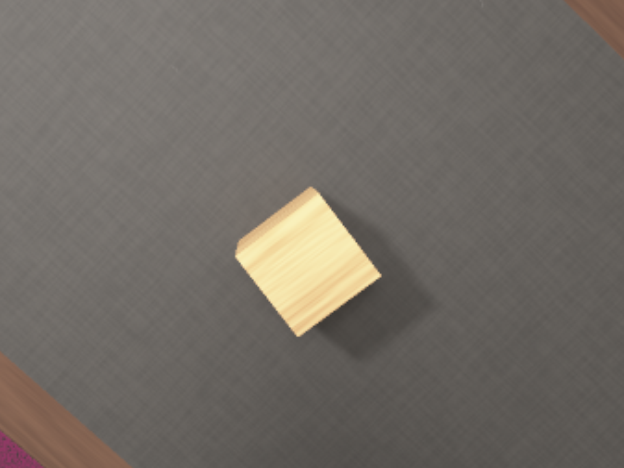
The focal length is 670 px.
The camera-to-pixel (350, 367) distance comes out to 309 millimeters.
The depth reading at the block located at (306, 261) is 260 millimeters.
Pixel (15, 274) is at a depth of 292 millimeters.
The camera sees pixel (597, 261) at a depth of 311 millimeters.
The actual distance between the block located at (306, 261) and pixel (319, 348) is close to 63 millimeters.
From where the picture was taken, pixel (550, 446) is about 321 millimeters away.
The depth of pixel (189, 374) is 304 millimeters.
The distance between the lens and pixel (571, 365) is 317 millimeters.
